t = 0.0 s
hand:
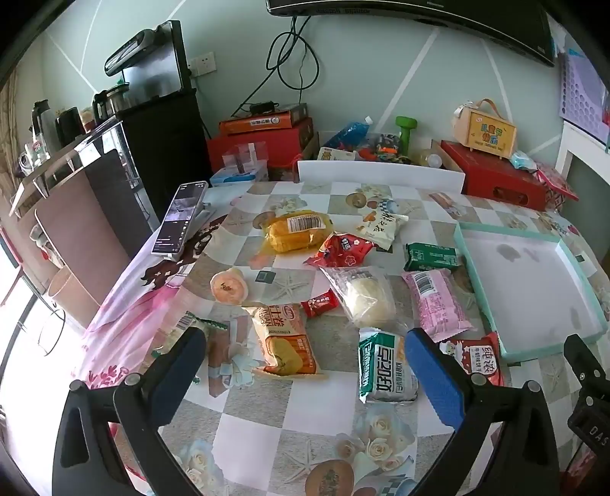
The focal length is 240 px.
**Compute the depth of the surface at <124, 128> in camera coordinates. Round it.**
35 centimeters

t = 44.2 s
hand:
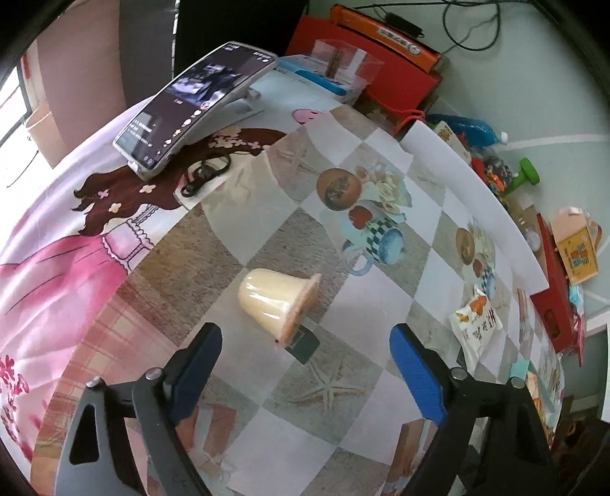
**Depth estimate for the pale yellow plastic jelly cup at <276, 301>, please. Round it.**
11 centimeters

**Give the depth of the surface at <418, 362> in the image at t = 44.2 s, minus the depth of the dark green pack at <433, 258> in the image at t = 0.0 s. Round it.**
-19 centimeters

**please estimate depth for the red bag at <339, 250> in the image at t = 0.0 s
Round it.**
27 centimeters

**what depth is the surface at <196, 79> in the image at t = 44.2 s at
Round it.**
15 centimeters

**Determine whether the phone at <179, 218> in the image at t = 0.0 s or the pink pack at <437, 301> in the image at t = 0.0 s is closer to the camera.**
the pink pack

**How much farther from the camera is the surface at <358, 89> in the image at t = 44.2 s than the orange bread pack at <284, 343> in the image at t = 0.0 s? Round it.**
12 centimeters

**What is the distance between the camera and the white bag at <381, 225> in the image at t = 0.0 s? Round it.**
33 centimeters

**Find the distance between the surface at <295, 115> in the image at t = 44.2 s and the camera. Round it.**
22 centimeters

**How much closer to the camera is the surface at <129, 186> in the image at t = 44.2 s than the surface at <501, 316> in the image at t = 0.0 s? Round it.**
7 centimeters

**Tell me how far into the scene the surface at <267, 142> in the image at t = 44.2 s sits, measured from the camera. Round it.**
19 centimeters

